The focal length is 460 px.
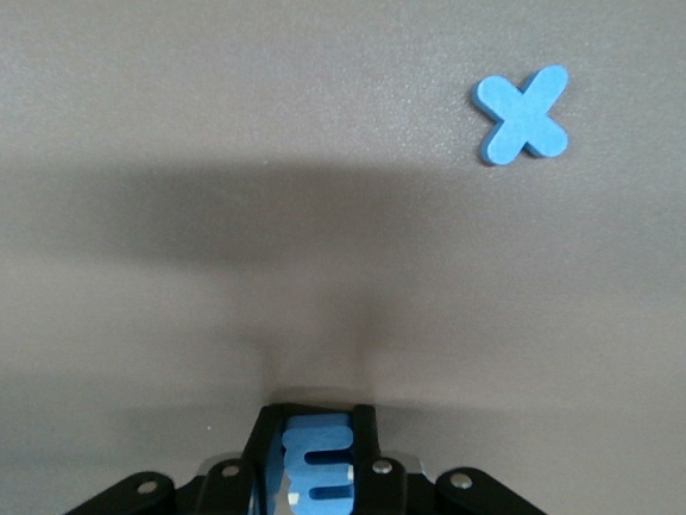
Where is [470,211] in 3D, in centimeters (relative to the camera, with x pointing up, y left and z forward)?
(1.4, -3.8, 13.8)

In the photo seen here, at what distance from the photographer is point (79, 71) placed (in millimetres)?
134

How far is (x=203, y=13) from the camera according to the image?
13.0cm

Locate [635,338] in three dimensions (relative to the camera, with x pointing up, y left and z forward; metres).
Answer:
(-0.026, -0.093, 0.143)

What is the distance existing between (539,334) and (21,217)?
16.7cm

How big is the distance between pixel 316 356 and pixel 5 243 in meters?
0.106

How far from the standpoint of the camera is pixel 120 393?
6.11 inches

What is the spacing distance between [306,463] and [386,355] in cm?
4.2

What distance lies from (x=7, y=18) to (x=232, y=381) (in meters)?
0.126

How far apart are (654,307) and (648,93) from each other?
2.52 inches

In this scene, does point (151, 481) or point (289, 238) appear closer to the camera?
point (151, 481)

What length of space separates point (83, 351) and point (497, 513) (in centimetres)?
13.4

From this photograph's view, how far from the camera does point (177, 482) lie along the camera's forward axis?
162mm

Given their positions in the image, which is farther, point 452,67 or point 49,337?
point 49,337

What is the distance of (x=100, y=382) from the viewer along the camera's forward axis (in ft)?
0.508

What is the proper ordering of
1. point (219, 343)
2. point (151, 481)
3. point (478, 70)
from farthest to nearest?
point (219, 343), point (478, 70), point (151, 481)

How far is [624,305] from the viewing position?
0.463 ft

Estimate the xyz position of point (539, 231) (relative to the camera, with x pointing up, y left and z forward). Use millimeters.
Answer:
(8, -59, 138)

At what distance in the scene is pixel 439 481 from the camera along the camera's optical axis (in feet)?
0.356

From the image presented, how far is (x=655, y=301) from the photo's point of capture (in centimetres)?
14.0

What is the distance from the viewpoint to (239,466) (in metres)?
0.116

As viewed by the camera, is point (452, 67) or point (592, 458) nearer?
point (452, 67)

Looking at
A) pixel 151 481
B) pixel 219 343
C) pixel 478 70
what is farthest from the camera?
pixel 219 343
